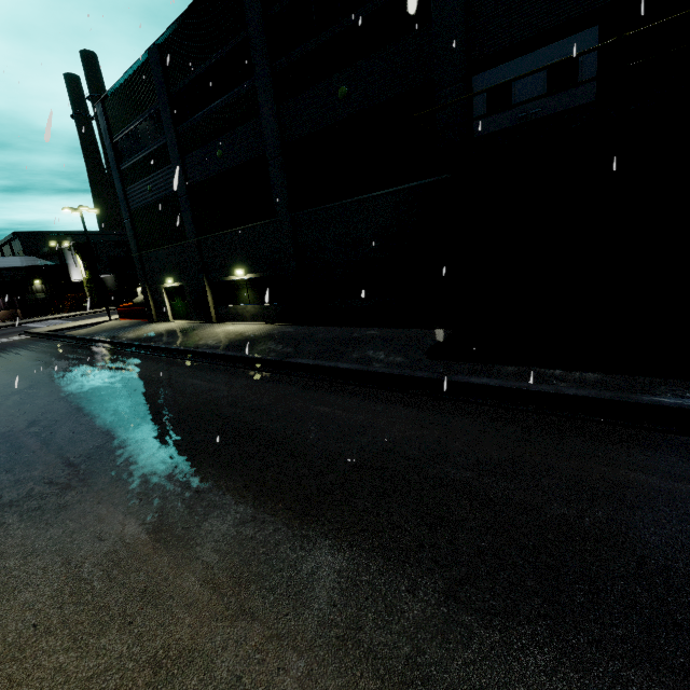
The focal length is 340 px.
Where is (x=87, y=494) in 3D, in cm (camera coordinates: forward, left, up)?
(514, 383, -222)

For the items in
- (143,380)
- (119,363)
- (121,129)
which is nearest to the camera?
(143,380)

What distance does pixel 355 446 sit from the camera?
5.57m

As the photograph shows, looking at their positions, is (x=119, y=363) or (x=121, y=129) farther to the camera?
(x=121, y=129)

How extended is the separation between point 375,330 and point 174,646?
11.7 metres

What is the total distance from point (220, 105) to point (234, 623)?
2034 centimetres

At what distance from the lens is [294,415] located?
23.0ft

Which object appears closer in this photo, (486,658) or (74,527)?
(486,658)

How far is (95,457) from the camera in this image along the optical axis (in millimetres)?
6246

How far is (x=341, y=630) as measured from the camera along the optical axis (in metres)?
2.82

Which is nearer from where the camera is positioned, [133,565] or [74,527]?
[133,565]

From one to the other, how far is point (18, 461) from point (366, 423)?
6.51m

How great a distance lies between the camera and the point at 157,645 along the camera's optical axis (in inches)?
113

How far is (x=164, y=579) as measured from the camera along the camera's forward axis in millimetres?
3504

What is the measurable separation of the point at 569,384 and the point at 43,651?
8789mm

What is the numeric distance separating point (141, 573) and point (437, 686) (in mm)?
3029

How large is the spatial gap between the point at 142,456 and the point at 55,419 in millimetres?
4185

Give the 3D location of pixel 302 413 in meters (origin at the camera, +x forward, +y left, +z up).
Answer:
(7.09, 0.87, -1.41)

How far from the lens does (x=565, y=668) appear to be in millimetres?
2395

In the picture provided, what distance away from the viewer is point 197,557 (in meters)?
3.72

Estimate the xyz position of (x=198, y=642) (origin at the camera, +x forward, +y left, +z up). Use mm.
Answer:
(2859, 1211, -2462)

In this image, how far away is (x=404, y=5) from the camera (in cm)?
1087

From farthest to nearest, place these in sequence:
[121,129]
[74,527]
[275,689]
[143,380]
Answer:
[121,129] > [143,380] > [74,527] > [275,689]
